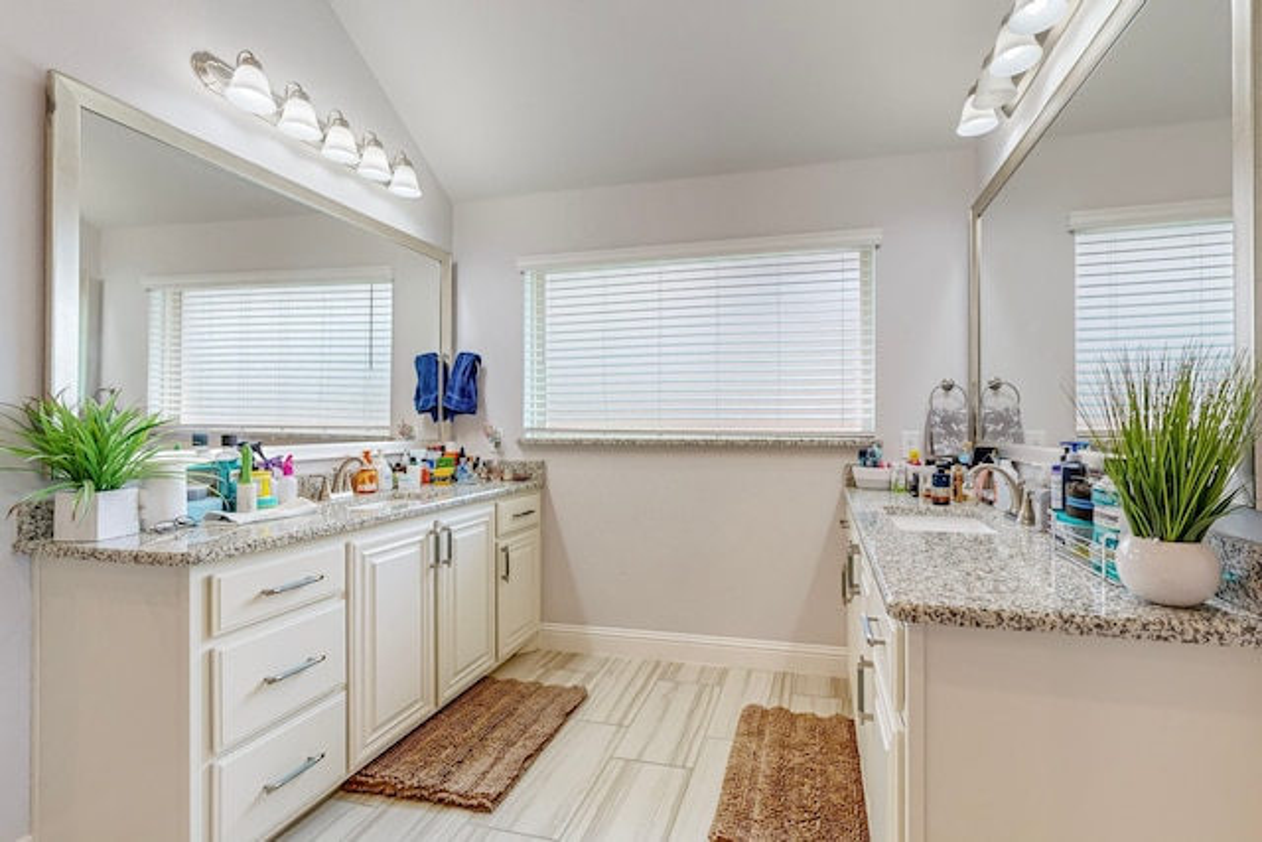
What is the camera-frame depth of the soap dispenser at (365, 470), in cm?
255.5
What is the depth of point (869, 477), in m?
2.584
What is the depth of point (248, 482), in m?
1.905
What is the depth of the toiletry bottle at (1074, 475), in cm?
150.0
